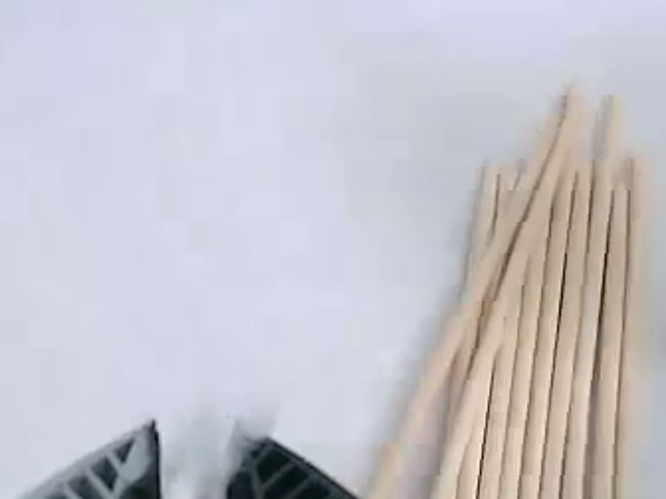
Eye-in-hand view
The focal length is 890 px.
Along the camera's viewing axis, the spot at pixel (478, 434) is 275 millimetres out.
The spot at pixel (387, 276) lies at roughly 287 millimetres from the camera.
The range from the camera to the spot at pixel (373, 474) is 272 millimetres.
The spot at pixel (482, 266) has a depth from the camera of 290 millimetres.
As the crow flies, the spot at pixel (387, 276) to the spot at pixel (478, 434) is 56 millimetres.
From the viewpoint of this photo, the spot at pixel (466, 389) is 279 millimetres away.
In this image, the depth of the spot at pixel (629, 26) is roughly 314 millimetres.
